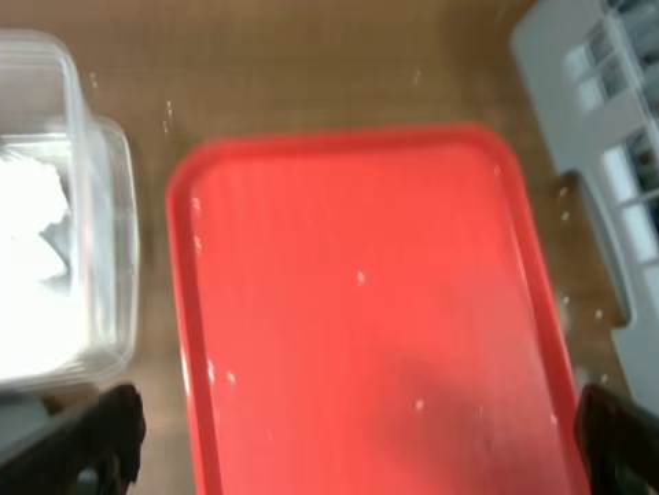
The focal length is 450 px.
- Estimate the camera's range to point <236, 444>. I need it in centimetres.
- Around 31.9 cm
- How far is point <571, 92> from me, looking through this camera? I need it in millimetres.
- Around 376 mm
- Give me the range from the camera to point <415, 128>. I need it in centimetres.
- Around 38.1 cm
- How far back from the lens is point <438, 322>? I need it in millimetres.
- Around 360 mm
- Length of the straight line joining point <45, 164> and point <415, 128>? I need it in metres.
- Around 0.281 m
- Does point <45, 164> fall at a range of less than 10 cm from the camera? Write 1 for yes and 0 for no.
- 0
